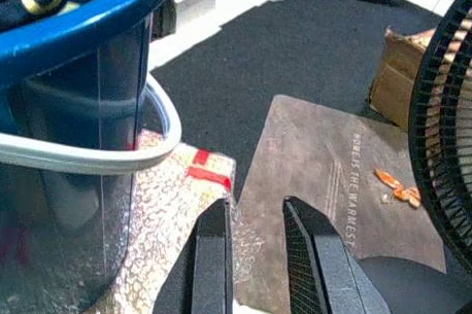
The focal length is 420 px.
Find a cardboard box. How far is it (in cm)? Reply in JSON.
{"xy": [391, 94], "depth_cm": 96.0}
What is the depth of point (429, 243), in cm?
75.9
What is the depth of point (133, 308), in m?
0.367
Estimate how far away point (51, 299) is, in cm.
30.6
